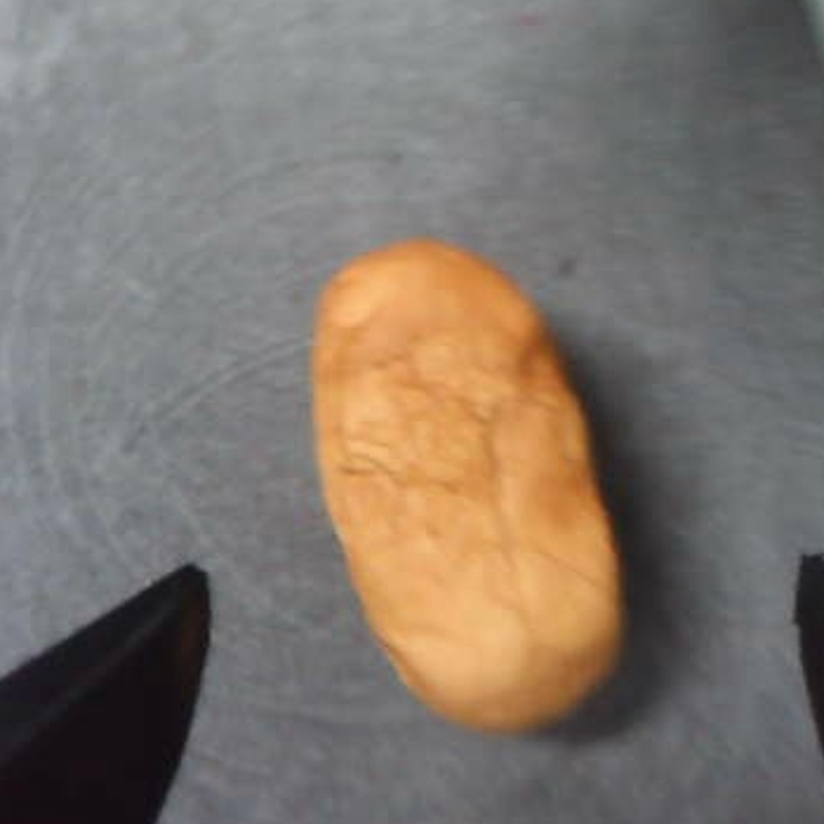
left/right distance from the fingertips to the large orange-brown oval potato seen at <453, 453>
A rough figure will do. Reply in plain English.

Something like 0.01 m to the left.

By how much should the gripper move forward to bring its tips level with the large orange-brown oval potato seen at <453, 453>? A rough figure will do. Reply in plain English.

The large orange-brown oval potato seen at <453, 453> is 0.06 m ahead.

